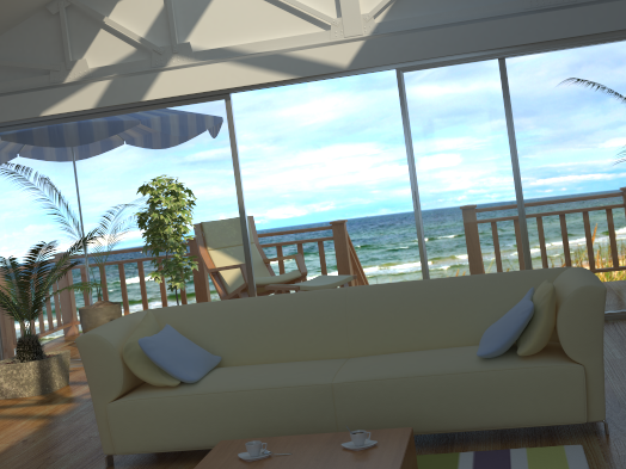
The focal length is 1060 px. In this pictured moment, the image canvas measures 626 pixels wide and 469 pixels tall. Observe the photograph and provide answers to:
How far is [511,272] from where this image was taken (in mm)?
5441

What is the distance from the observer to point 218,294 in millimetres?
8157

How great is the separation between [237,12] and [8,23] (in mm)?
1819

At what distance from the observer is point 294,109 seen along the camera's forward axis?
1442 cm

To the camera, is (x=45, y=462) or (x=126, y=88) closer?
(x=45, y=462)

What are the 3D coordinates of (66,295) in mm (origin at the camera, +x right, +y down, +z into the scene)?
(-1963, 486, 8368)

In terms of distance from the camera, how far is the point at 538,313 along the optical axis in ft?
15.5

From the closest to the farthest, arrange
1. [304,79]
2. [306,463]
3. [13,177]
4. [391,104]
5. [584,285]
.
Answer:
[306,463] → [584,285] → [304,79] → [13,177] → [391,104]

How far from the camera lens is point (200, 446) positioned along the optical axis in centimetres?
492

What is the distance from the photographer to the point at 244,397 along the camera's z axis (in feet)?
16.0

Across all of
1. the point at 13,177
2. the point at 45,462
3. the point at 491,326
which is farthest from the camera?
the point at 13,177

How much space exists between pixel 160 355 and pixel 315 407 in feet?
2.59

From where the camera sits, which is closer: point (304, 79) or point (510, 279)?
point (510, 279)

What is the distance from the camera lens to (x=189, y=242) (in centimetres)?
817

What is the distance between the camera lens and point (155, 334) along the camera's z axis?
204 inches

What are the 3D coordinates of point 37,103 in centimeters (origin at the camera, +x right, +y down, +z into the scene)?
(-216, -103, 816)

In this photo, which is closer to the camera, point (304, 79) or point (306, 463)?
point (306, 463)

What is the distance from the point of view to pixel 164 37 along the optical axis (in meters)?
8.06

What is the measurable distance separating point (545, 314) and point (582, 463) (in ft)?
2.25

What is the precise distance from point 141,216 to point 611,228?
3.35 m

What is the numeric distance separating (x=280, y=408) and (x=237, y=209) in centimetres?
343

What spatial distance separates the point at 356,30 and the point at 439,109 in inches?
32.9

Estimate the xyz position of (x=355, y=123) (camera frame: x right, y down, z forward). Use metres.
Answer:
(0.57, -1.51, 14.41)
